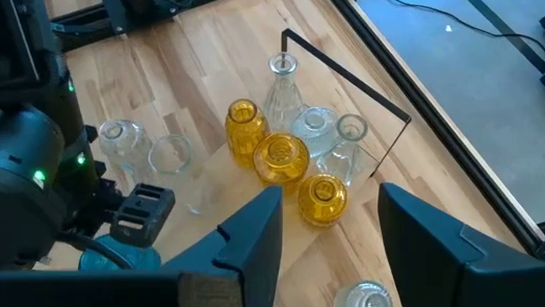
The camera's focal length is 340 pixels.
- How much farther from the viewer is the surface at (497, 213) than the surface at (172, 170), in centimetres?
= 14.1
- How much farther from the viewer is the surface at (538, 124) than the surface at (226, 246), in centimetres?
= 143.4
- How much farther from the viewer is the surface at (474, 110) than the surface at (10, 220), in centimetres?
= 135.4
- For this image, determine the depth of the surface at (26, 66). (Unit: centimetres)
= 20.2
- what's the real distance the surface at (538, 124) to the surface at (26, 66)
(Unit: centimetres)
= 192.0
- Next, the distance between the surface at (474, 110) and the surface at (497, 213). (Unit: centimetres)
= 124.3
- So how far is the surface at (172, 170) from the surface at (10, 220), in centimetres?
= 18.3
